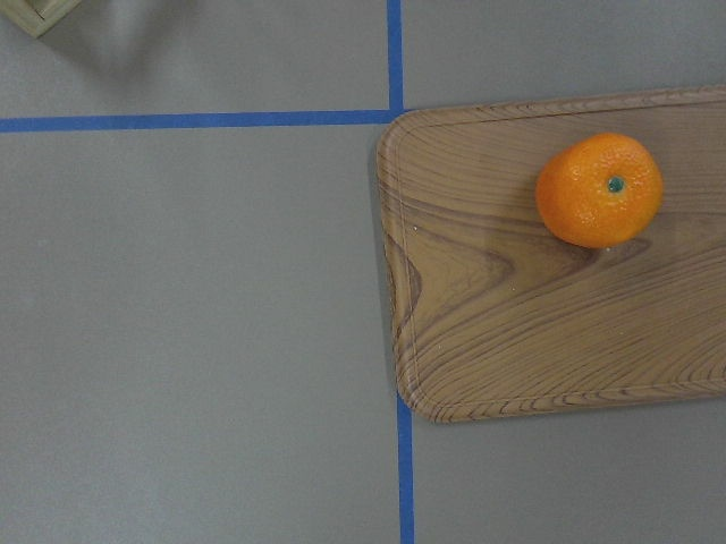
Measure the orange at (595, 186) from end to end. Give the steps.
True size ≈ 6.6 cm
Edges: (572, 146), (628, 240)
Apparent size = √((628 - 572)² + (240 - 146)²) = 109 px
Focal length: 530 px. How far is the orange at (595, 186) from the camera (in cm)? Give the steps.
Distance from the camera = focal length × true size / apparent size = 530 × 6.6 / 109 = 32.1 cm
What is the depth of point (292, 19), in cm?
37.4
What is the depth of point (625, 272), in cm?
36.1
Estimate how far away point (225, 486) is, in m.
0.368
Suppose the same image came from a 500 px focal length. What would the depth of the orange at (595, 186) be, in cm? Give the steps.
Distance from the camera = focal length × true size / apparent size = 500 × 6.6 / 109 = 30.3 cm
